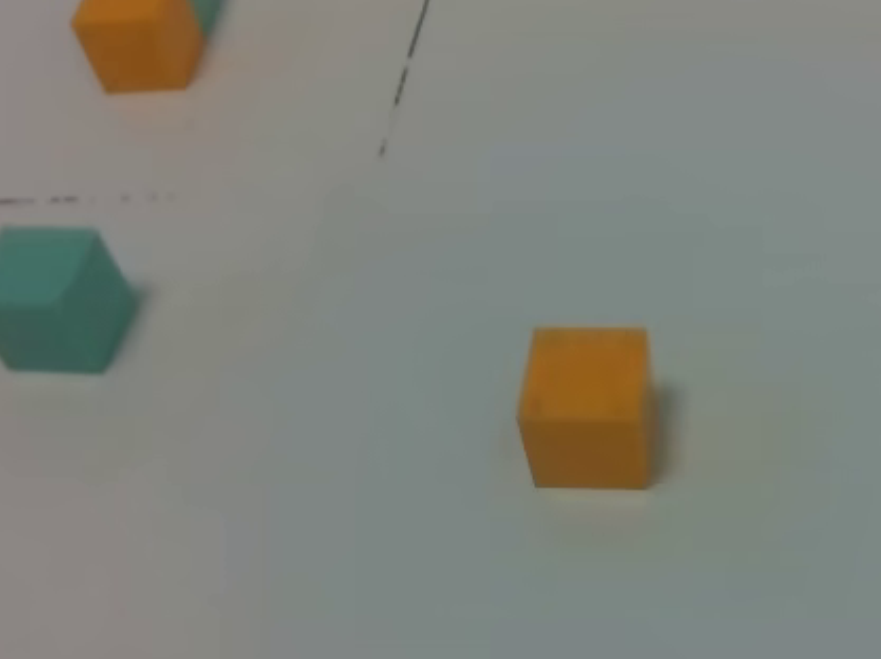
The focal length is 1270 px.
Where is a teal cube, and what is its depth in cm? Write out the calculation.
Pixel: (49, 300)
Edge pixels: (47, 370), (51, 228)
Apparent size = √((51 - 47)² + (370 - 228)²) = 142 px
Physical size ≈ 5.4 cm
Distance = focal length × physical size / apparent size = 1270 × 5.4 / 142 = 48.3 cm
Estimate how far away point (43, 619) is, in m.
0.43
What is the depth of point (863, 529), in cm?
42.0
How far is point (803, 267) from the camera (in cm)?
49.9
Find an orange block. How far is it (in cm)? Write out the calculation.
Pixel: (586, 408)
Edge pixels: (583, 487), (587, 331)
Apparent size = √((587 - 583)² + (487 - 331)²) = 156 px
Physical size ≈ 5.3 cm
Distance = focal length × physical size / apparent size = 1270 × 5.3 / 156 = 43.1 cm
